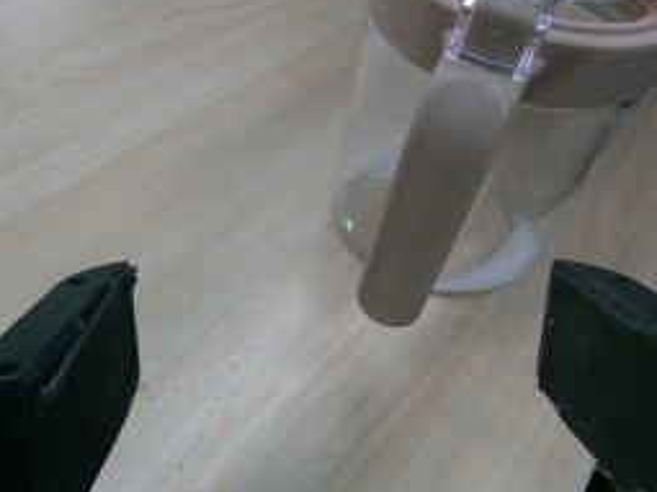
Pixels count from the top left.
Which sits closer to the camera, the spot at (575, 395) or the taupe clasp seen at (426, 202), in this frame?
(a) the taupe clasp seen at (426, 202) (b) the spot at (575, 395)
b
how far is it the taupe clasp seen at (426, 202) to the jar seen at (472, 137)
(Unit: mm) A rough figure will do.
17 mm
depth check: the spot at (413, 16) vs the jar seen at (472, 137), which is farther
(a) the jar seen at (472, 137) (b) the spot at (413, 16)
b
